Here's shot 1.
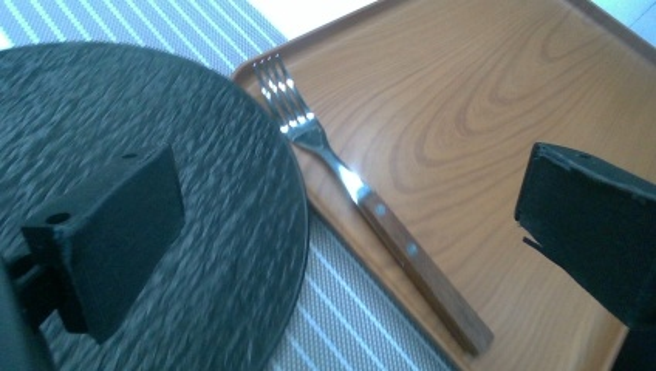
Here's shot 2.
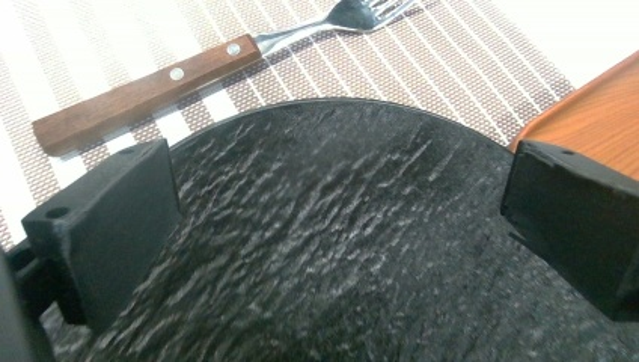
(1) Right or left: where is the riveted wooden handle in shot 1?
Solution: right
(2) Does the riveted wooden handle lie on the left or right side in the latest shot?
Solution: left
